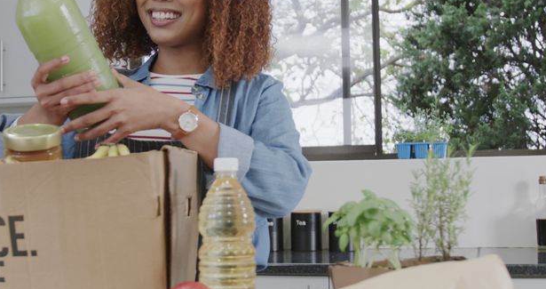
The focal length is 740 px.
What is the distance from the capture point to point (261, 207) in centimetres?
122

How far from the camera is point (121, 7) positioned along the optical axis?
4.81 ft

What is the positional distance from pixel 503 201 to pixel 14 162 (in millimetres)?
2462

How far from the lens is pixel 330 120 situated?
3249 mm

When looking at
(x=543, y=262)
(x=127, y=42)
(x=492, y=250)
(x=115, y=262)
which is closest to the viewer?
(x=115, y=262)

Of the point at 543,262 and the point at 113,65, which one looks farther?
the point at 543,262

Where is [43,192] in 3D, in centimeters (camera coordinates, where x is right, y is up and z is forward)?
(-25, -5, 79)

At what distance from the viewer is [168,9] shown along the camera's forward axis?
136 cm

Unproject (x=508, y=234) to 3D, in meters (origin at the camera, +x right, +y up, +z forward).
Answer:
(0.93, -0.35, 2.96)

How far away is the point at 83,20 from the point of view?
980 mm

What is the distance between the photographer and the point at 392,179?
305cm

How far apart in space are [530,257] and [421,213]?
173 cm

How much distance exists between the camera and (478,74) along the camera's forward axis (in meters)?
3.18

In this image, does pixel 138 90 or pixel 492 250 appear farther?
pixel 492 250

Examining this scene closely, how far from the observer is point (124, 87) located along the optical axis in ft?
3.52

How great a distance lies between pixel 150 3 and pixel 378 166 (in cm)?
186

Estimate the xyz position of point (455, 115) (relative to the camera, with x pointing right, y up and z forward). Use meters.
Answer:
(0.77, 0.13, 3.17)

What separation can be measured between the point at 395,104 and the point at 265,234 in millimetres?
1948

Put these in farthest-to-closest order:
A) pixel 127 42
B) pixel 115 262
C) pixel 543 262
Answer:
pixel 543 262 → pixel 127 42 → pixel 115 262

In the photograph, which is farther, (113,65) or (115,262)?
(113,65)

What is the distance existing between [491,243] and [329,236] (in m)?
0.64

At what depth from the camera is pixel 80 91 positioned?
39.2 inches

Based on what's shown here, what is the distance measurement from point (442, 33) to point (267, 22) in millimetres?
1928
